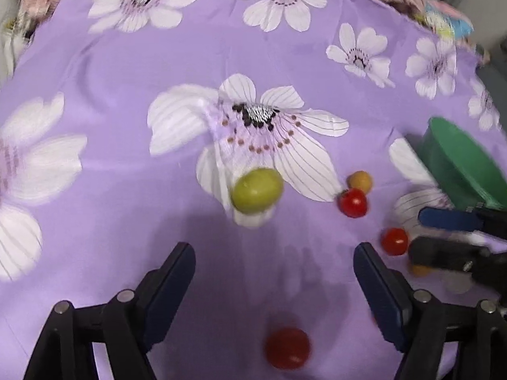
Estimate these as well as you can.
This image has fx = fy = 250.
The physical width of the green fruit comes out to 5 cm.
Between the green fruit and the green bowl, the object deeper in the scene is the green bowl.
